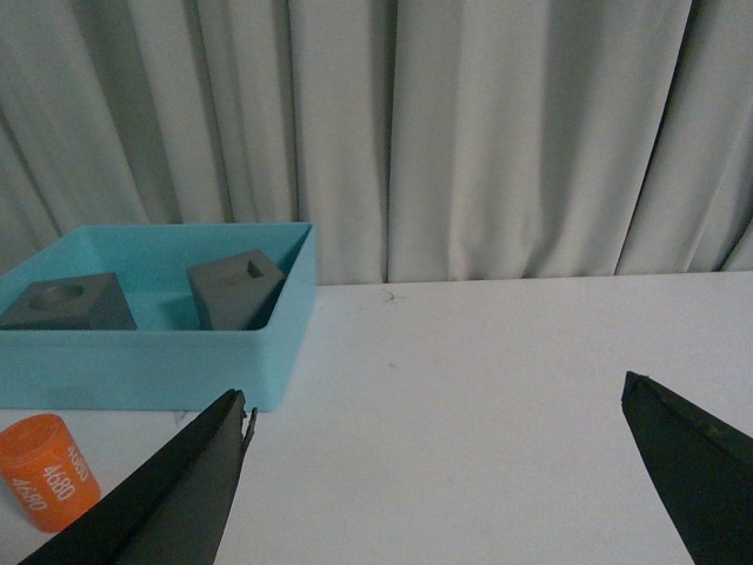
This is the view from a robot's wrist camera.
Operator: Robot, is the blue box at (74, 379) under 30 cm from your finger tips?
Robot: no
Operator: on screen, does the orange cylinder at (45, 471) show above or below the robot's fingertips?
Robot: below
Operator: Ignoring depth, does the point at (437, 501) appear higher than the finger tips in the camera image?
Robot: no
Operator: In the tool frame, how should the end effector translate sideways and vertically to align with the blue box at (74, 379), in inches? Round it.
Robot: 11 in left; 9 in down
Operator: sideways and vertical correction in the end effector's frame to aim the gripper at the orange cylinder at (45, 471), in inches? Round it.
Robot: 10 in left; 8 in down
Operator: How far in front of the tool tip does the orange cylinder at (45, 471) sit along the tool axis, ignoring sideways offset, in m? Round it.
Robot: 0.14 m
